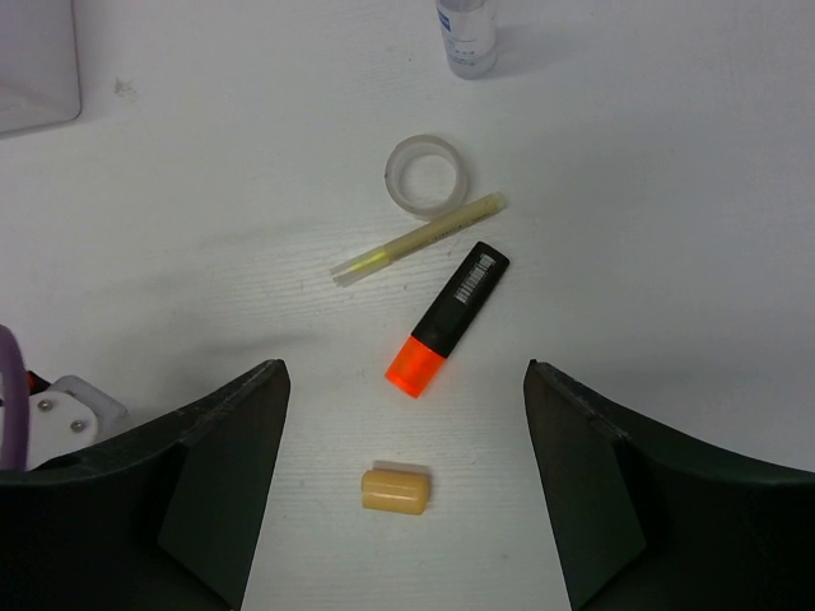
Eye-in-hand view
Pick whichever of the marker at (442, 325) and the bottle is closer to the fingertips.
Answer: marker
